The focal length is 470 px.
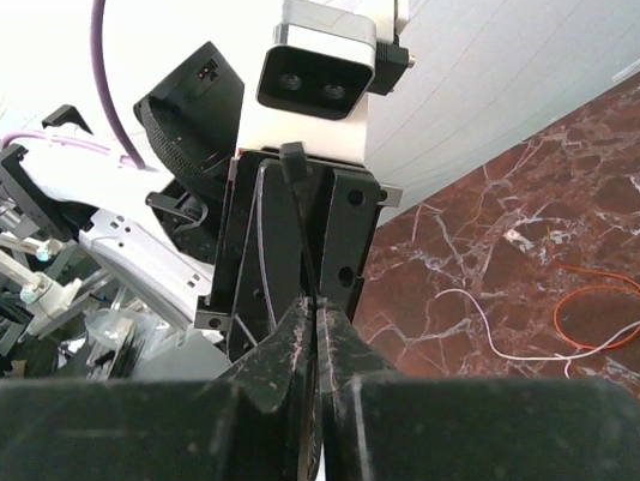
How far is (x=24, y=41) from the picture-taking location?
2.204 ft

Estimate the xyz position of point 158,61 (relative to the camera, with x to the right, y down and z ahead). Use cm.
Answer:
(-23.9, -26.4, 69.7)

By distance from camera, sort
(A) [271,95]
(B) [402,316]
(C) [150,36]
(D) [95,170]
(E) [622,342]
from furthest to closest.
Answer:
1. (C) [150,36]
2. (B) [402,316]
3. (E) [622,342]
4. (D) [95,170]
5. (A) [271,95]

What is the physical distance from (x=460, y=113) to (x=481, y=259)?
28.4 cm

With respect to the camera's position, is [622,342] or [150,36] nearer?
[622,342]

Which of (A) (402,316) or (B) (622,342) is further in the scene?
(A) (402,316)

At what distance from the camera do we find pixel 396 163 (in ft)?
2.631

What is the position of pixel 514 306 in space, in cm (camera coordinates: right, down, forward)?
(21.8, 7.4, 52.4)

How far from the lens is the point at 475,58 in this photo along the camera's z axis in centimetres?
72.6

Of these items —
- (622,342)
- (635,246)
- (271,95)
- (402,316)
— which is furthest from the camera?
(402,316)

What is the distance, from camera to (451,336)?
544 millimetres

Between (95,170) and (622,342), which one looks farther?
(622,342)

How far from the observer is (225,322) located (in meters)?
0.232

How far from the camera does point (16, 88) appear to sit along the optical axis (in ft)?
2.302

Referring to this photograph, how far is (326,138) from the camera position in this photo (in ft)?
0.684

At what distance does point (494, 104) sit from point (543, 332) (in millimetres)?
430

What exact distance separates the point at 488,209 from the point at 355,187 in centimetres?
52.9

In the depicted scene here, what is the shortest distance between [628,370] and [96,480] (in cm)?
48.2

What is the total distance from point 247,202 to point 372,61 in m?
0.077

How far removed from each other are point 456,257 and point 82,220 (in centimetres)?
45.8

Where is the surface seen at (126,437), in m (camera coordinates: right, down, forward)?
(-0.013, 0.013, 0.031)

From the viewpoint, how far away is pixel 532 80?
0.754 metres

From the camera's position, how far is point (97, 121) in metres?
0.736
